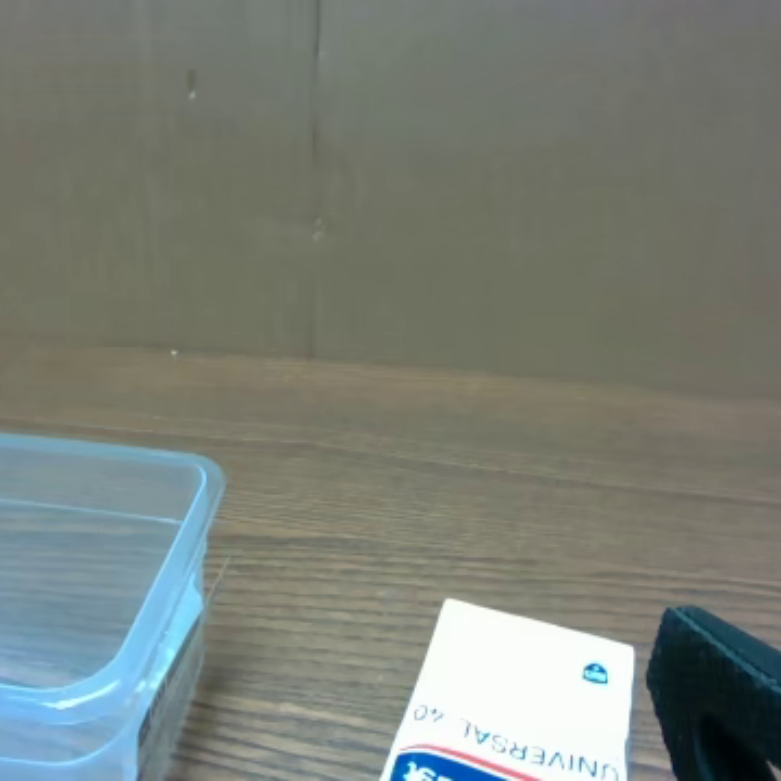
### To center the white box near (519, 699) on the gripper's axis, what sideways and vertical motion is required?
Right 8.0 centimeters; down 14.6 centimeters.

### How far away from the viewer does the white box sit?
26.5 centimeters.

